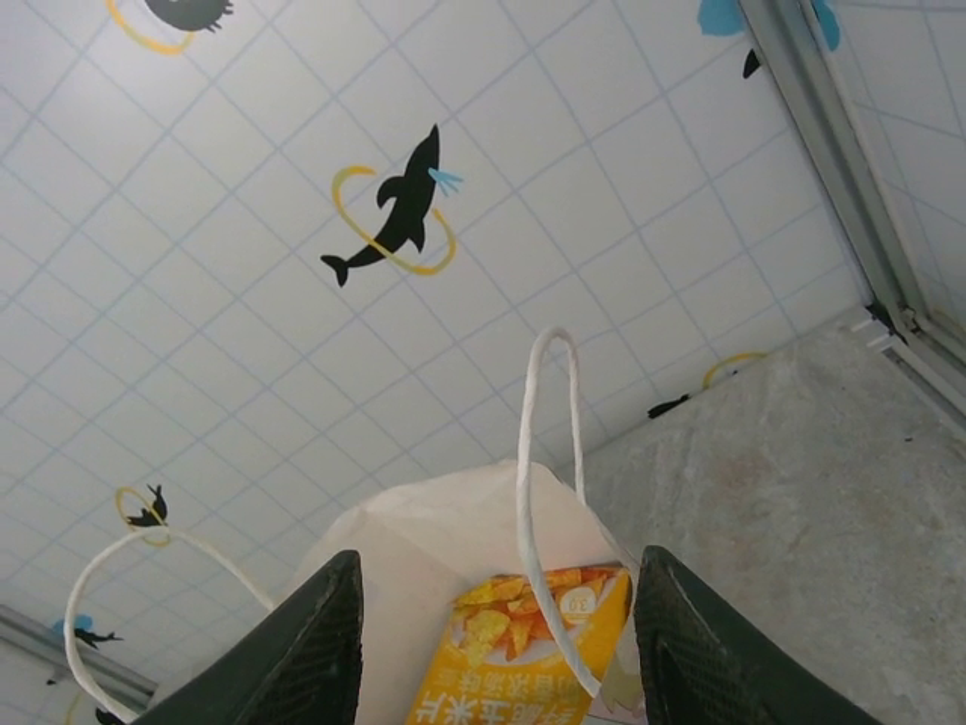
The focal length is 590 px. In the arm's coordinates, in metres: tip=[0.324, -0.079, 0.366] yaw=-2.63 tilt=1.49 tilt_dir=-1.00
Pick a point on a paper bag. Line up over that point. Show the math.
Paper bag: at (415, 550)
Where the gripper would land: below the image
Gap right in the image ~ -0.168 m
Gap up in the image ~ 0.189 m
Image right, in the arm's axes = (cos(yaw), sin(yaw)) = (cos(-2.63), sin(-2.63)) = (-0.872, -0.490)
Image up, in the arm's axes = (-sin(yaw), cos(yaw)) = (0.490, -0.872)
Move = gap right * image right + gap up * image up = -0.168 * (-0.872, -0.490) + 0.189 * (0.490, -0.872) = (0.239, -0.082) m
Target = tip + move = (0.324, -0.079) + (0.239, -0.082) = (0.563, -0.161) m
Distance to move = sqrt(0.239**2 + (-0.082)**2) = 0.253 m
Lined up already (within 0.02 m)? 0.253 >= 0.02, so no
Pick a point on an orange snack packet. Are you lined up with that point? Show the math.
Orange snack packet: at (497, 641)
Where the gripper would land: below the image
Gap right in the image ~ -0.132 m
Gap up in the image ~ 0.133 m
Image right, in the arm's axes = (cos(yaw), sin(yaw)) = (cos(-2.63), sin(-2.63)) = (-0.872, -0.490)
Image up, in the arm's axes = (-sin(yaw), cos(yaw)) = (0.490, -0.872)
Move = gap right * image right + gap up * image up = -0.132 * (-0.872, -0.490) + 0.133 * (0.490, -0.872) = (0.180, -0.051) m
Target = tip + move = (0.324, -0.079) + (0.180, -0.051) = (0.504, -0.130) m
Distance to move = sqrt(0.180**2 + (-0.051)**2) = 0.187 m
Lined up (within 0.02 m)? 0.187 >= 0.02, so no
